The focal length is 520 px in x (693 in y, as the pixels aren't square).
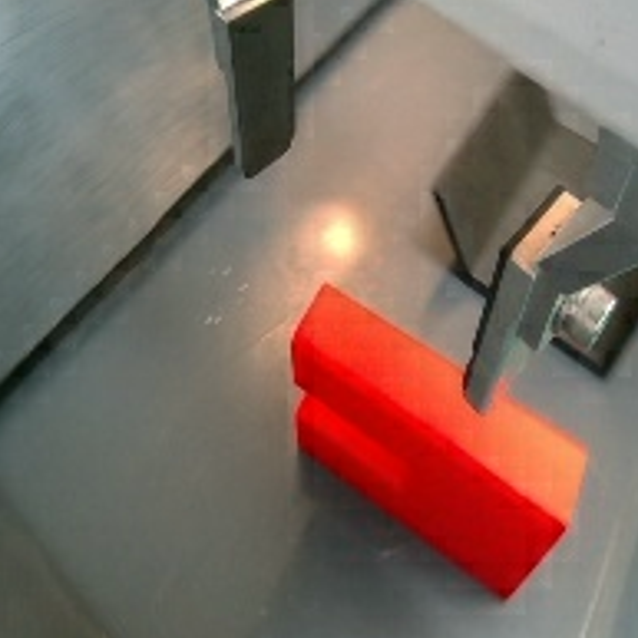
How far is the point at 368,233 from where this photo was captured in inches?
11.56

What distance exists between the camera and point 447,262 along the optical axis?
0.929 feet

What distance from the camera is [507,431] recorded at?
0.545 feet

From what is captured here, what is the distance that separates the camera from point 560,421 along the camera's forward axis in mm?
239

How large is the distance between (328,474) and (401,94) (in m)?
0.213

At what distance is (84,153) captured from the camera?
0.867 ft

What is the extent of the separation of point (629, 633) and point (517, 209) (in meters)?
0.170

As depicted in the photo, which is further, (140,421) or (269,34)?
(140,421)

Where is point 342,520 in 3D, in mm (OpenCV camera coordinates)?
(10, 64, 217)

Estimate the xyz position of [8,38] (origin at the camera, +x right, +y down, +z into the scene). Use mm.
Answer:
(-146, -99, 249)

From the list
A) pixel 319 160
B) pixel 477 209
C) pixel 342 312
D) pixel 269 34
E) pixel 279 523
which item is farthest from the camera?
pixel 319 160

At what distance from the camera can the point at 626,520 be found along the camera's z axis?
21.6cm

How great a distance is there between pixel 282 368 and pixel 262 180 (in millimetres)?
102

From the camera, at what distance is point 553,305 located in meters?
0.104

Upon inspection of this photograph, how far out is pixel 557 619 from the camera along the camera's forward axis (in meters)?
0.198

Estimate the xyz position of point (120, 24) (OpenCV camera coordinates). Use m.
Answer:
(-0.104, -0.116, 0.279)

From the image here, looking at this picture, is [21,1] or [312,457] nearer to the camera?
[312,457]

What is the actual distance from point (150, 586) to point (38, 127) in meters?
0.171

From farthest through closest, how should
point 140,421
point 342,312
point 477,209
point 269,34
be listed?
point 477,209
point 140,421
point 342,312
point 269,34

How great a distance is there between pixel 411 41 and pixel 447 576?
0.947 ft

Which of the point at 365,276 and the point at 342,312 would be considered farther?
the point at 365,276

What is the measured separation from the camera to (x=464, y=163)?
0.881 ft

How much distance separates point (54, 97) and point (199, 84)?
3.07 inches
